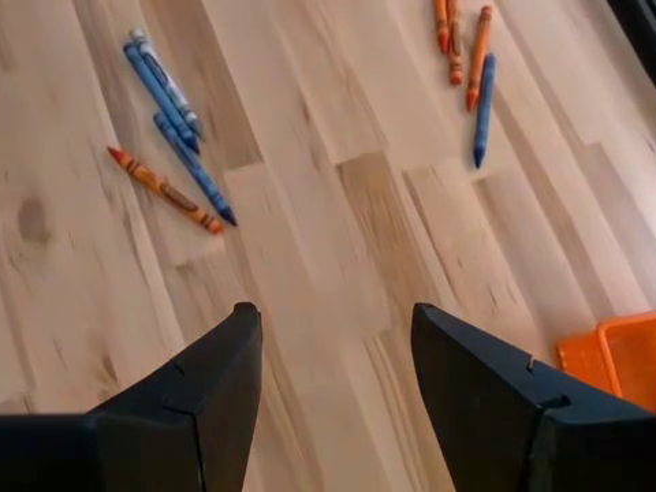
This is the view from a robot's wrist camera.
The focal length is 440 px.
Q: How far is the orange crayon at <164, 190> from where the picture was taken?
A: 279 mm
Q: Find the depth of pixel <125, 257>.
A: 274 mm
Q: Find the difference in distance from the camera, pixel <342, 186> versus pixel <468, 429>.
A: 229 mm
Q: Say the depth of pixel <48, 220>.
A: 271 mm
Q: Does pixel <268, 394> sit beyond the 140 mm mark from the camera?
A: yes
